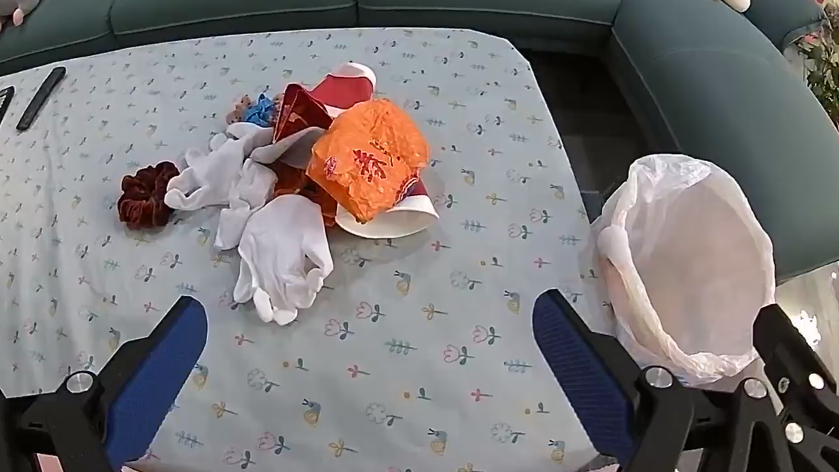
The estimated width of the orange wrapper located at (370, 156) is 8.6 centimeters.
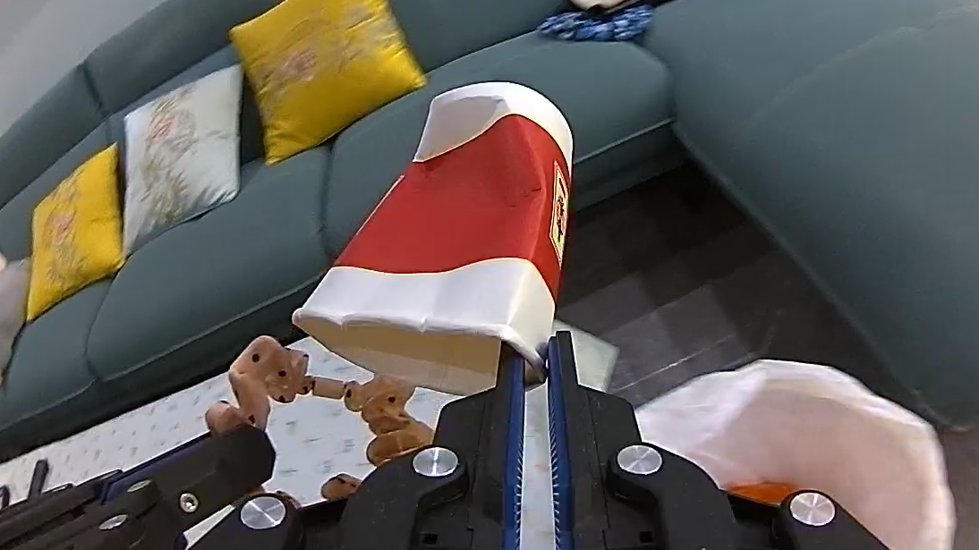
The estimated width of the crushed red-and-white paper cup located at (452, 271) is 8.4 centimeters.
